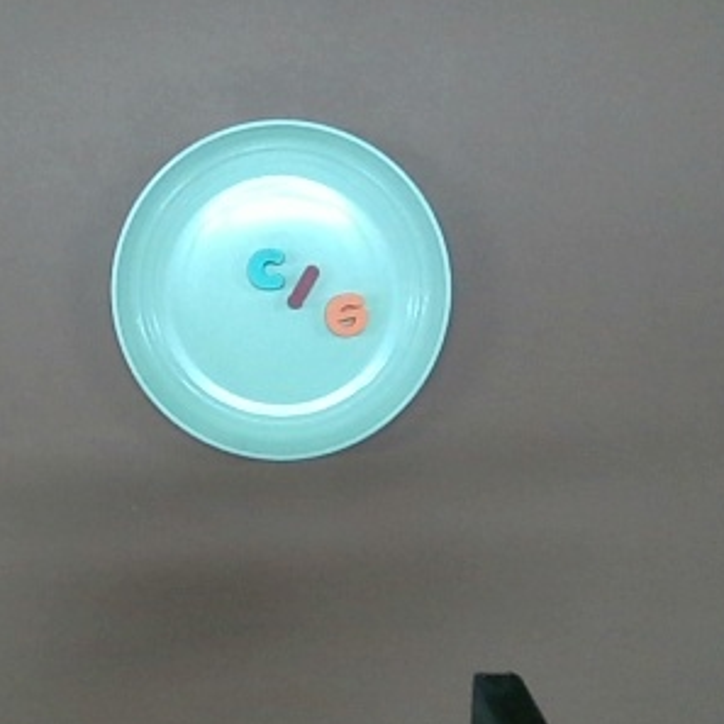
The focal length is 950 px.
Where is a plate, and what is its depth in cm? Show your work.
Position in the image: (279, 259)
Endpoints: (281, 120), (281, 459)
Size in pixels = 459 - 120 = 339 px
Actual size ≈ 19.7 cm
Depth = focal length · actual size / size in pixels = 950 · 19.7 / 339 = 55.2 cm
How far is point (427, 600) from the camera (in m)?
0.59
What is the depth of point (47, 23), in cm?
55.8
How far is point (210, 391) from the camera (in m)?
0.57
